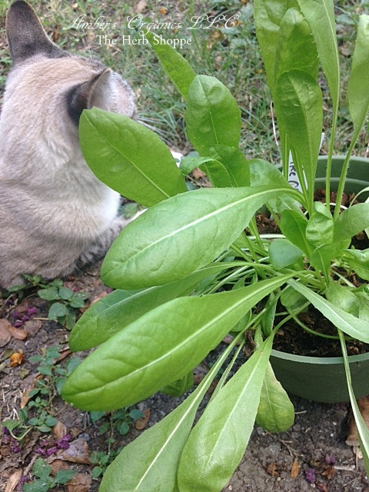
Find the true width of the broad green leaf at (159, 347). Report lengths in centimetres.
I'd say 5 cm.
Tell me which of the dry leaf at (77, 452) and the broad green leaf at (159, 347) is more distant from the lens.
That would be the dry leaf.
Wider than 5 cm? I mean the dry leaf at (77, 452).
no
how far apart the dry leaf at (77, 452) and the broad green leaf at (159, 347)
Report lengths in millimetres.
Around 335 mm.
